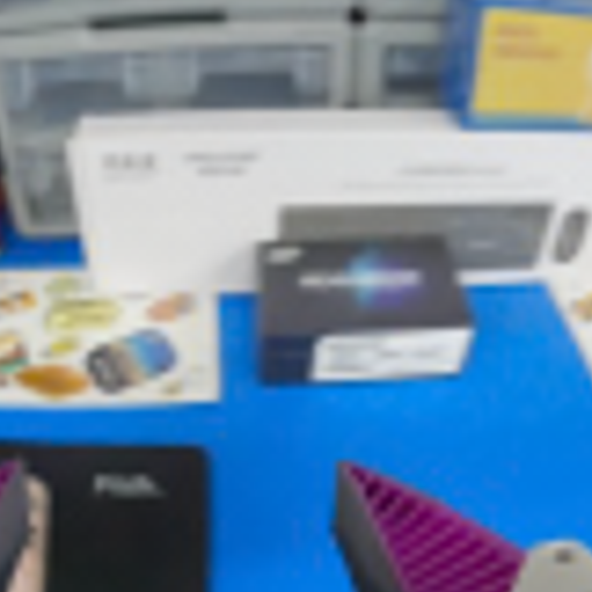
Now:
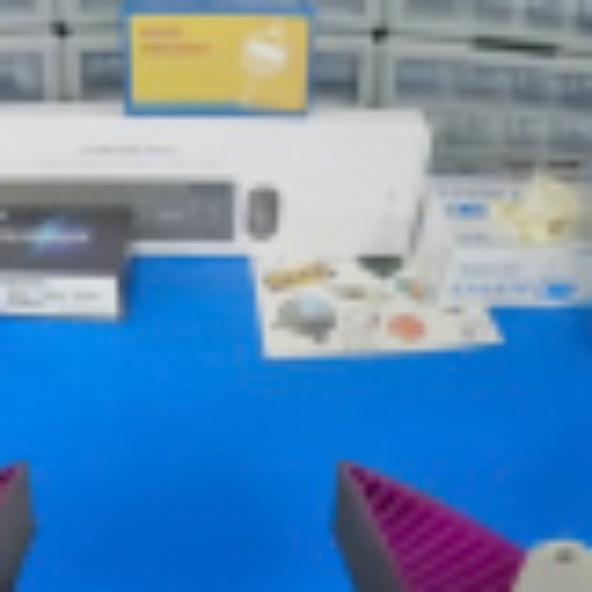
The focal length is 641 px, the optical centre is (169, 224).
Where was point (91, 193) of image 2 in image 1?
[400, 221]
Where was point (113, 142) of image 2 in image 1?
[438, 161]
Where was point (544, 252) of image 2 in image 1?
out of view
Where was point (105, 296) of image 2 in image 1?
[451, 349]
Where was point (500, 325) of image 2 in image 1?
out of view
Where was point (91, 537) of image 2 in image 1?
out of view
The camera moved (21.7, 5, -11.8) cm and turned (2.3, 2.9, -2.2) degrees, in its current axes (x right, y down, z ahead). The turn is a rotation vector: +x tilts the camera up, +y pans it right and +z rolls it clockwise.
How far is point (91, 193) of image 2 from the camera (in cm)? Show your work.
Match in image 1: (400, 221)
Lens distortion: too large to triangulate
Estimated depth ≈ 57.7 cm
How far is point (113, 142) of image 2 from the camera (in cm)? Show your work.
Match in image 1: (438, 161)
Lens distortion: too large to triangulate
Estimated depth ≈ 54.9 cm
